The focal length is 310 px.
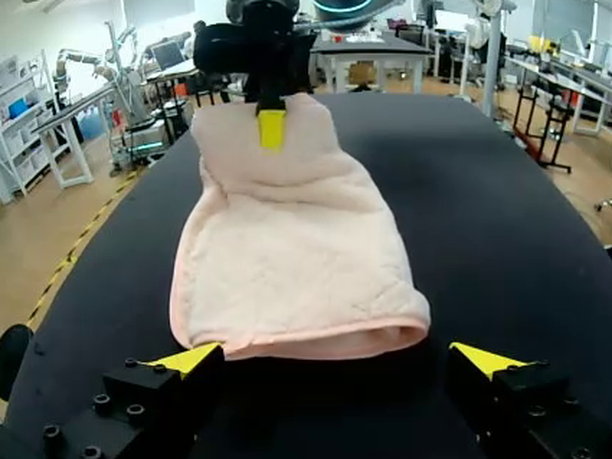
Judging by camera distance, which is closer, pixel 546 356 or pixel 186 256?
pixel 546 356

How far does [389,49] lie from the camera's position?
144.4 cm

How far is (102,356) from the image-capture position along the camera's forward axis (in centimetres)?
21.4

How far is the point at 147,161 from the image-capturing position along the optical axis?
220.8 cm

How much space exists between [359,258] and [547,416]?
0.178 metres

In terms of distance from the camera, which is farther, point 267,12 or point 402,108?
point 402,108

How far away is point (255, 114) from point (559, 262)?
13.95 inches

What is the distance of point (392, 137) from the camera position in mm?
486

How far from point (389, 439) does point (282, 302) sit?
0.392 feet

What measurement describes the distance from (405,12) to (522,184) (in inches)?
177.51

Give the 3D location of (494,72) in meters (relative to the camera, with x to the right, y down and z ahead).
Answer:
(1.370, -1.182, 1.725)

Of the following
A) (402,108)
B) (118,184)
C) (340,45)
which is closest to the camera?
(402,108)

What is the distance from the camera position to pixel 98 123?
3165 millimetres

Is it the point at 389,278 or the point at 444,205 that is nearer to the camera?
the point at 389,278

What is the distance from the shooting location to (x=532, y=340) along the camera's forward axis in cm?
18.7

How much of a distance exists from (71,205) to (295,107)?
254.9 cm

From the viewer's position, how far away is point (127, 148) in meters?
2.194

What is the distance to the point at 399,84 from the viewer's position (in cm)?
308.2

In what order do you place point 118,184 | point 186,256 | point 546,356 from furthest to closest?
1. point 118,184
2. point 186,256
3. point 546,356

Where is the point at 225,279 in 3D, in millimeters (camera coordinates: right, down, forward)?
(-65, 40, 236)

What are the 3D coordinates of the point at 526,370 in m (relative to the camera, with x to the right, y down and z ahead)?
(0.071, 0.047, 0.073)

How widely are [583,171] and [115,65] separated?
13.717 feet

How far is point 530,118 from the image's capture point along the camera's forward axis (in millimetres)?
2102
